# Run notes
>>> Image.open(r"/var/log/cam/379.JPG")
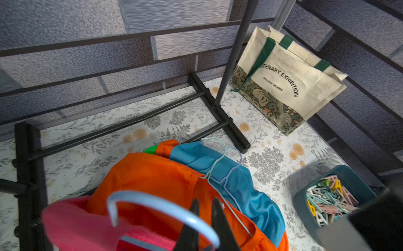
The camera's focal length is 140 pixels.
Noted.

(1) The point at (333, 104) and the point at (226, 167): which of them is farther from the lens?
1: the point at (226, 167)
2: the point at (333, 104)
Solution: 2
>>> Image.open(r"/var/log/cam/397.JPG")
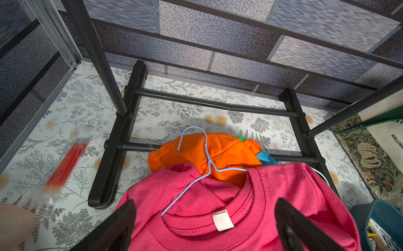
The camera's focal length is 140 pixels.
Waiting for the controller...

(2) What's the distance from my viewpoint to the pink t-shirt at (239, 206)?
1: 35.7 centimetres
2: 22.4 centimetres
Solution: 2
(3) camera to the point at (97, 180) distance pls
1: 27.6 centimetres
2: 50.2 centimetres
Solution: 1
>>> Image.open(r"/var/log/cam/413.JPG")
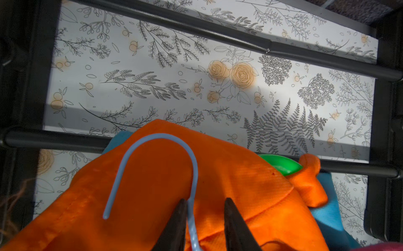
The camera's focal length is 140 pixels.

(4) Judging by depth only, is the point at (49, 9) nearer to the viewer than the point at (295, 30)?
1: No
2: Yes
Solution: 2
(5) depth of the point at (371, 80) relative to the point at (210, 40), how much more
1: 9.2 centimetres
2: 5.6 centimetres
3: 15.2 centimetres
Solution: 2
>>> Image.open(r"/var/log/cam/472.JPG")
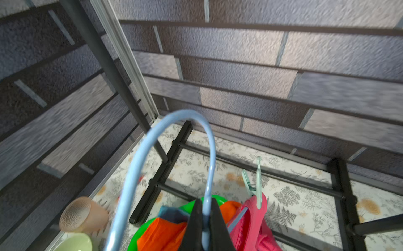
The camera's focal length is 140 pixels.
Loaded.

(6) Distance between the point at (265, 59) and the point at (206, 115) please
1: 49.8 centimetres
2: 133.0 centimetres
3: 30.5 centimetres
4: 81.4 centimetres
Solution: 3
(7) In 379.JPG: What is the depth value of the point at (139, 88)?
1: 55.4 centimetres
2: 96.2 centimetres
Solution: 1
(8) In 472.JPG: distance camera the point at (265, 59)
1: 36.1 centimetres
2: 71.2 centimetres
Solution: 1
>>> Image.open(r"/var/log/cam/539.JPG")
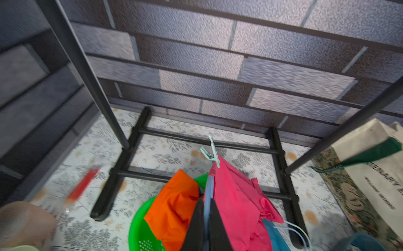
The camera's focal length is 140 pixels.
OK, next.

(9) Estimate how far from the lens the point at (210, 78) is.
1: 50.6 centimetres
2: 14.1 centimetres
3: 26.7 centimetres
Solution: 1
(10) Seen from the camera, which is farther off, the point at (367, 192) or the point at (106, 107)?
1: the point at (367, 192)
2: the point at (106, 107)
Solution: 1
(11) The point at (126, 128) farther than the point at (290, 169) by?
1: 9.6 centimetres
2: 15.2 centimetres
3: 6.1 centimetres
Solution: 1
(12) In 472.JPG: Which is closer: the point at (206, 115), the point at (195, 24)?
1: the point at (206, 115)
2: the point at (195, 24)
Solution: 2
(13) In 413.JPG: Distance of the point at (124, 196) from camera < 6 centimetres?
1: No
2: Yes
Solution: 1
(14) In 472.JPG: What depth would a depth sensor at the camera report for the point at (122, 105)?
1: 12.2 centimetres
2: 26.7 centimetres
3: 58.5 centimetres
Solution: 3
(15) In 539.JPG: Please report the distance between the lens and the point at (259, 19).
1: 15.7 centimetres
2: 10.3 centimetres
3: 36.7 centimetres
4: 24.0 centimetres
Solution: 3
